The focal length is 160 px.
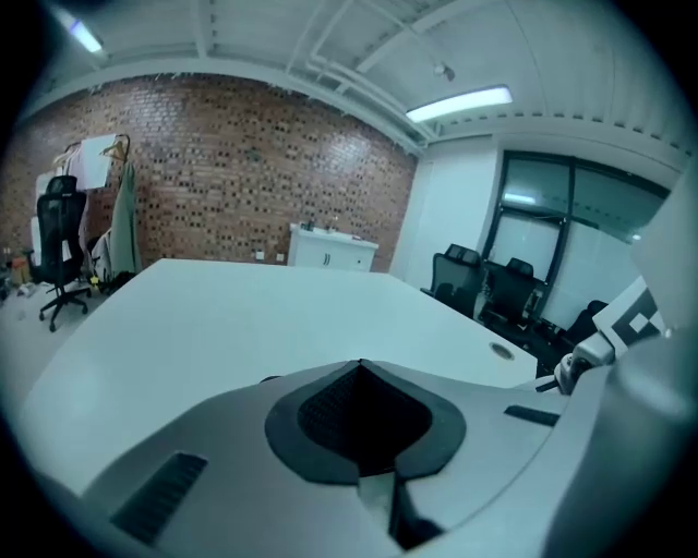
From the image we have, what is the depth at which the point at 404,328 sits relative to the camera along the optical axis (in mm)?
308

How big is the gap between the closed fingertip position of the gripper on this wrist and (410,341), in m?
0.190

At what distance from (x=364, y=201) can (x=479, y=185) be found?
5.020 ft

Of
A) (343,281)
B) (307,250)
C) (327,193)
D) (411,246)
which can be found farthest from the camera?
(411,246)

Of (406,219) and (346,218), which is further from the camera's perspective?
(406,219)

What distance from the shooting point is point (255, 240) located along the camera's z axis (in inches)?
66.61

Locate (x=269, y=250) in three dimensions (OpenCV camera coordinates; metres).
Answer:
(-1.018, -0.351, 1.818)

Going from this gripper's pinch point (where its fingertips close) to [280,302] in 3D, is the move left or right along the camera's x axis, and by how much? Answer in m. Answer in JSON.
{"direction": "left", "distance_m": 0.148}

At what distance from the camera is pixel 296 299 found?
1.047ft

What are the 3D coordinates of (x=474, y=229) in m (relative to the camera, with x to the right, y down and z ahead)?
(1.447, -0.612, 1.714)

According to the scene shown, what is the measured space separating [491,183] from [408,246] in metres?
1.477

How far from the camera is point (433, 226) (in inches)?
86.64

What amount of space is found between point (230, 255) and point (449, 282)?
227.8cm

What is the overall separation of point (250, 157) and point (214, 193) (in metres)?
0.527

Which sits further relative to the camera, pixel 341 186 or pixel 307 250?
pixel 341 186

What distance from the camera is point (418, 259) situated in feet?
7.924

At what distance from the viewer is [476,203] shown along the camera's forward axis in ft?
5.502

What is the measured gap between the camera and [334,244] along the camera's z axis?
172.2cm

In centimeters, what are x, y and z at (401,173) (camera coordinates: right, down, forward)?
(73.2, -168.8, 232.1)

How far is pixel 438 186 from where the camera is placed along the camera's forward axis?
2095 mm

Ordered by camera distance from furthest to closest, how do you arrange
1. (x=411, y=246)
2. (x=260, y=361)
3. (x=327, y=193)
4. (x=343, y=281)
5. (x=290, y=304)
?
(x=411, y=246) > (x=327, y=193) > (x=343, y=281) > (x=290, y=304) > (x=260, y=361)

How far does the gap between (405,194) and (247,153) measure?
2.291m

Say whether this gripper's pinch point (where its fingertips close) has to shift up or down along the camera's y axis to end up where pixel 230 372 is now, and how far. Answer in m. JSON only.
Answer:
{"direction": "down", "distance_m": 0.045}

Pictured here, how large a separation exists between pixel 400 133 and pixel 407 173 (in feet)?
2.109

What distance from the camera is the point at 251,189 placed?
1.461 metres

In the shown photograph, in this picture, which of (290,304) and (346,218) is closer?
(290,304)

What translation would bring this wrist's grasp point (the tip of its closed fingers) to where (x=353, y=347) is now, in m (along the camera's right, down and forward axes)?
(-0.011, 0.045, 0.121)
